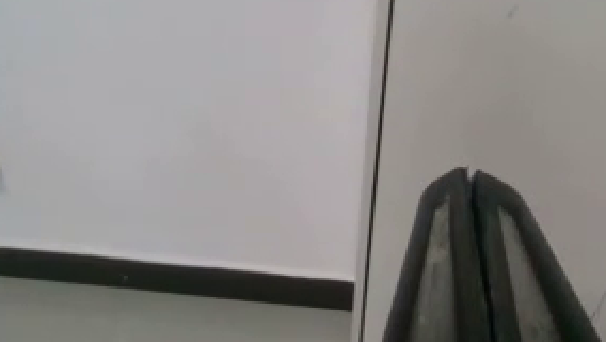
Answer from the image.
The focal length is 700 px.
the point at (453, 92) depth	0.424 m
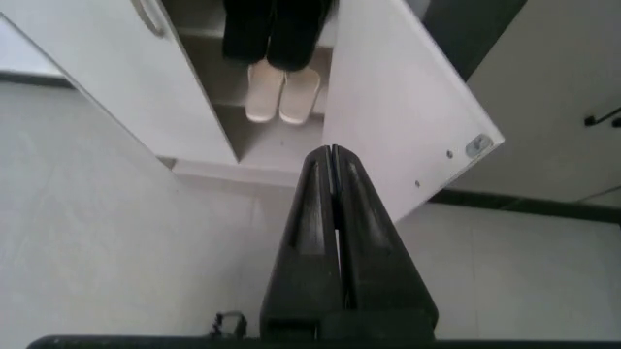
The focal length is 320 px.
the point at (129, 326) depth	0.749 m
